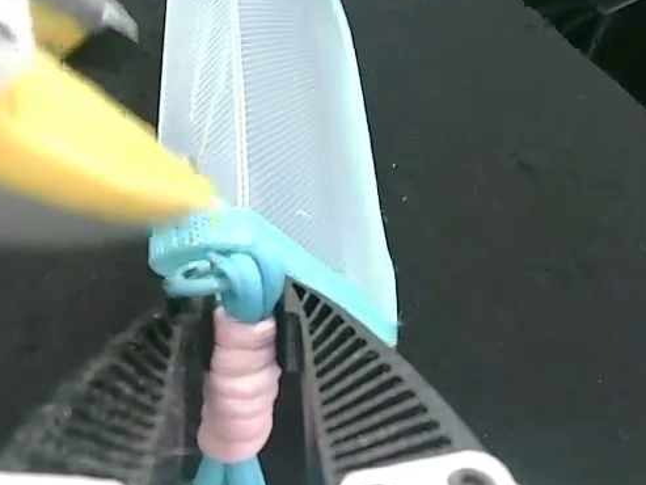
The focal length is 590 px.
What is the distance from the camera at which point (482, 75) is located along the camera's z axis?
0.346 metres

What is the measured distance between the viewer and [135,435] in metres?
0.086

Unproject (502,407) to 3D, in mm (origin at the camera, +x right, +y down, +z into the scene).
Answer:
(72, 66, 251)

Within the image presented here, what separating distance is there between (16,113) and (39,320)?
149 millimetres

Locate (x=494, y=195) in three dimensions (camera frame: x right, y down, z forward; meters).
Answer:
(0.086, -0.024, 0.305)

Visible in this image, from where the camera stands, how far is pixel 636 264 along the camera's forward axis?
0.316 meters

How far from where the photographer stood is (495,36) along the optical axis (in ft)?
1.207

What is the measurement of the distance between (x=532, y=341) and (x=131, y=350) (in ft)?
0.694

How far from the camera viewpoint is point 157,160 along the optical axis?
4.18 inches

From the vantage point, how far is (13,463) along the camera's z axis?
0.078 m

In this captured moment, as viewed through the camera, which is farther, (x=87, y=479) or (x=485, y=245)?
(x=485, y=245)

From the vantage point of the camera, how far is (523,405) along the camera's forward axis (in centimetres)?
25.5

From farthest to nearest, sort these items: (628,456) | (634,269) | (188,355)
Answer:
(634,269)
(628,456)
(188,355)

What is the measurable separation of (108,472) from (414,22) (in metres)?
0.323

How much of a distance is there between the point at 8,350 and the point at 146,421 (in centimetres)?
13.4

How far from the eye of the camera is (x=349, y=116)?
0.280m

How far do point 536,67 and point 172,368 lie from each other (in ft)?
1.094

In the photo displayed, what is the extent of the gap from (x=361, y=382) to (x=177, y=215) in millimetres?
46

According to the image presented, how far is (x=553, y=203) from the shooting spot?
31.6 cm

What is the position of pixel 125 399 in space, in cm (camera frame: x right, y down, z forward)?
(-3.1, 2.4, 9.2)

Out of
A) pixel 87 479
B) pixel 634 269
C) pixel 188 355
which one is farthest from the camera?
pixel 634 269

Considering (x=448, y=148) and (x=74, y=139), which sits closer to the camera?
(x=74, y=139)

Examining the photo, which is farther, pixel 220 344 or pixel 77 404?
pixel 220 344
